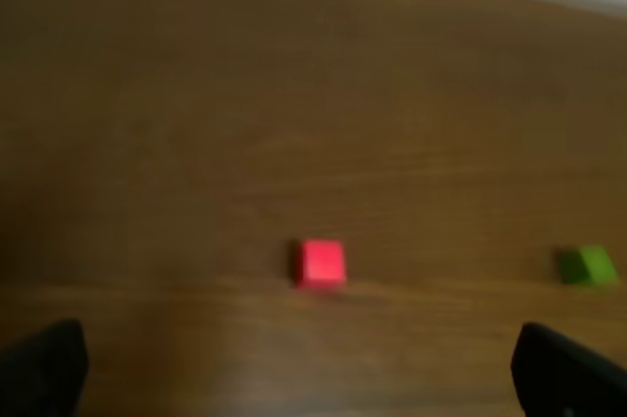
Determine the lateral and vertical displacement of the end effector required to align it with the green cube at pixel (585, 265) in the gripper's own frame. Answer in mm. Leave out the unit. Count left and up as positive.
(-217, -140)
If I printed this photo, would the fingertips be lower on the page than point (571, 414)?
no
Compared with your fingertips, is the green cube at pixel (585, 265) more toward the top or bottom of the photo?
top
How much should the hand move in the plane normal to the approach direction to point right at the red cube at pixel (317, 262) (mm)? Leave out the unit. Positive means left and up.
(-5, -102)
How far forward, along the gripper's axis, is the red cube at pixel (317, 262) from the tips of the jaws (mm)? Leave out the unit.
167
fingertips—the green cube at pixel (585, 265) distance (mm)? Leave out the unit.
345
